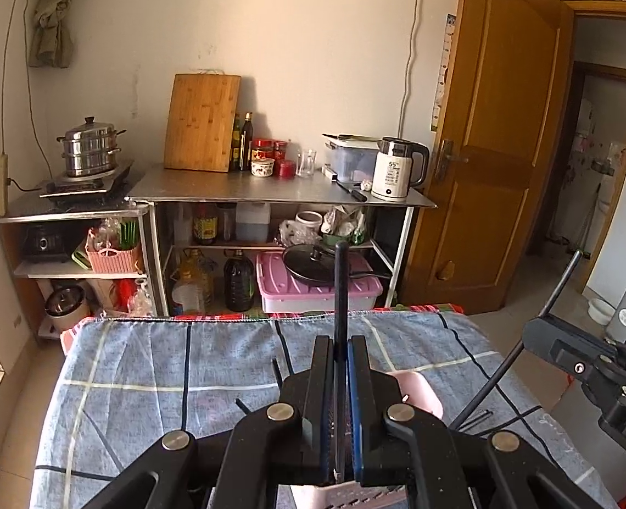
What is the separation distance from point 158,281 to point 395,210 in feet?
3.543

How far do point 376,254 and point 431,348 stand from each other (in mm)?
1106

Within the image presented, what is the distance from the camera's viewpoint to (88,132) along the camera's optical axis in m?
1.024

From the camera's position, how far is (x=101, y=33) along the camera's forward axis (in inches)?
42.51

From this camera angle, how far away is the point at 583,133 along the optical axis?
2.465 meters

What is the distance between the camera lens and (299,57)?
4.493ft

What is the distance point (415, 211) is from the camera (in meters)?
1.475

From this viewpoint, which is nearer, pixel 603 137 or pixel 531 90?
pixel 531 90

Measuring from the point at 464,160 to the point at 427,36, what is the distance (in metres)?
0.714

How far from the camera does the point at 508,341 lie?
1666mm

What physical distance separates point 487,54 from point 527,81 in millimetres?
289

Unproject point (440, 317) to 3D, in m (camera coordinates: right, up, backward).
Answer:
(0.258, -0.129, -0.648)

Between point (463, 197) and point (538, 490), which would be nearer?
point (538, 490)

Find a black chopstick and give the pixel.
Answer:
(340,290)

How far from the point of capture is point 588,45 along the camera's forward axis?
1781 millimetres

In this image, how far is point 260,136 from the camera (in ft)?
4.944

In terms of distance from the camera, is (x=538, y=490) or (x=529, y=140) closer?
(x=538, y=490)

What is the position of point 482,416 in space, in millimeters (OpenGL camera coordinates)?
(258, -252, -433)
